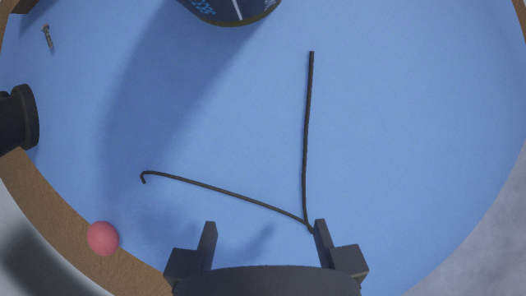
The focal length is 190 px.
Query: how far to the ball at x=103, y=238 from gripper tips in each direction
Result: Left 173 millimetres, down 53 millimetres and forward 8 millimetres
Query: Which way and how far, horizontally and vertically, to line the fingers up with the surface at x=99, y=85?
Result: Left 138 millimetres and up 94 millimetres
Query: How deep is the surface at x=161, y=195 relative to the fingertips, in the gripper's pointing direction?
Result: 39 millimetres
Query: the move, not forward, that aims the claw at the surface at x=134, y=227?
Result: Left 145 millimetres and down 58 millimetres
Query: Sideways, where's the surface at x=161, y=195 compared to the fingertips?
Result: Left 92 millimetres
